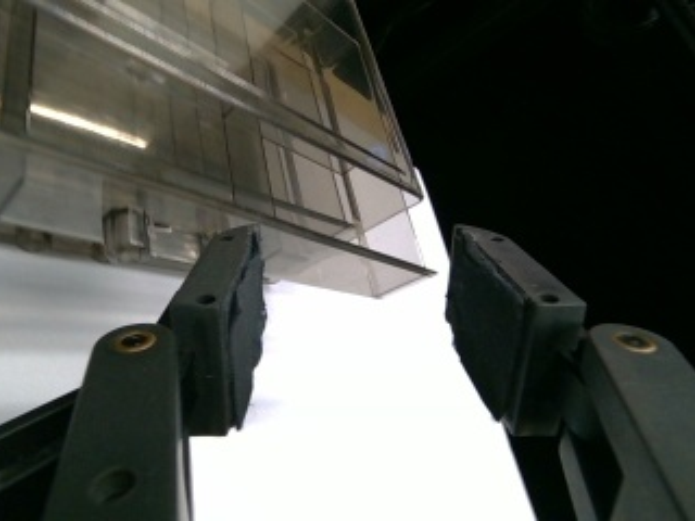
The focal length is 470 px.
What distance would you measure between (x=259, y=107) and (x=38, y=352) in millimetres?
114

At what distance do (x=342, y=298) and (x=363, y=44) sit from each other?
0.156m

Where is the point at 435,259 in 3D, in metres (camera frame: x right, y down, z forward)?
(0.085, -0.001, 0.461)

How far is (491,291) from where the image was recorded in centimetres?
9.2

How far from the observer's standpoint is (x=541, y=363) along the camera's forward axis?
0.268 ft

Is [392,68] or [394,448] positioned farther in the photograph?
[392,68]

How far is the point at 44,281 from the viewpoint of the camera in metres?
0.169

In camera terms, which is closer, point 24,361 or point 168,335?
point 168,335

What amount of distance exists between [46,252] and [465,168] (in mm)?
1096

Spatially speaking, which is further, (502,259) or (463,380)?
(463,380)

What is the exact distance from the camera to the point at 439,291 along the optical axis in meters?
0.437

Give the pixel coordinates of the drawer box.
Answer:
(192, 140)

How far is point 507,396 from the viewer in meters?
0.087

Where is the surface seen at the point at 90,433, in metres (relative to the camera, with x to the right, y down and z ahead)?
(-0.030, 0.020, 0.053)

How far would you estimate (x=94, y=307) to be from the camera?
0.181 meters

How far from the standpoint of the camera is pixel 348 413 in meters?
0.274

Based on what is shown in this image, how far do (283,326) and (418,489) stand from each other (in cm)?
13.7

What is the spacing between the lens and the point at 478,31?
1143mm
